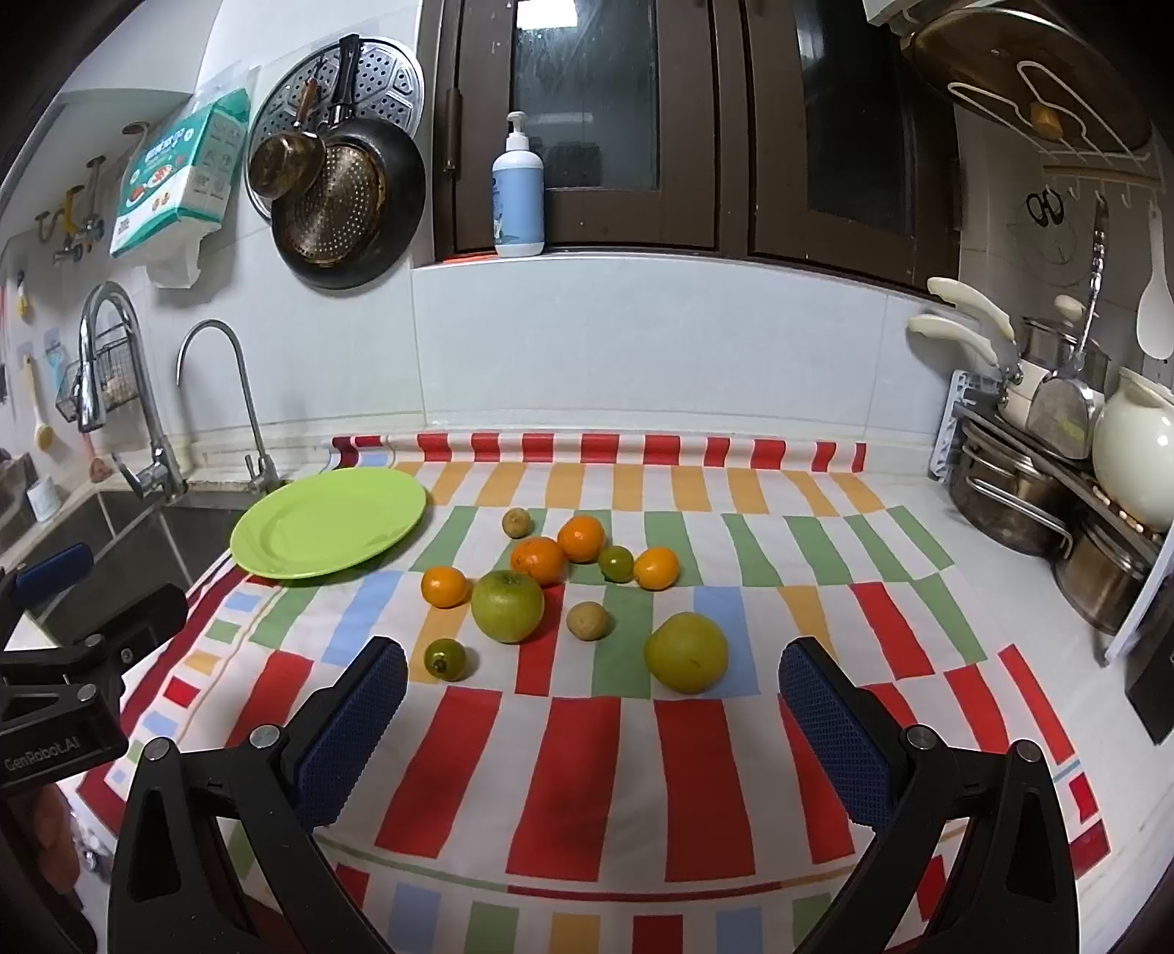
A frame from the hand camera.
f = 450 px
Prompt: Hey, how wide's the large green apple at (508, 606)?
Response: Approximately 5.0 cm.

Prompt: Please determine how far apart the pump bottle at (518, 191) and the large green apple at (508, 606) are.
Response: Approximately 43.8 cm.

Prompt: Tell me which of the yellow-green apple at (684, 654) and the pump bottle at (518, 191) is more distant from the lens.
Response: The pump bottle.

Prompt: I'm trying to figure out if the empty green plate at (331, 523) or the large green apple at (508, 606) is closer to the camera. Which?
Response: The large green apple.

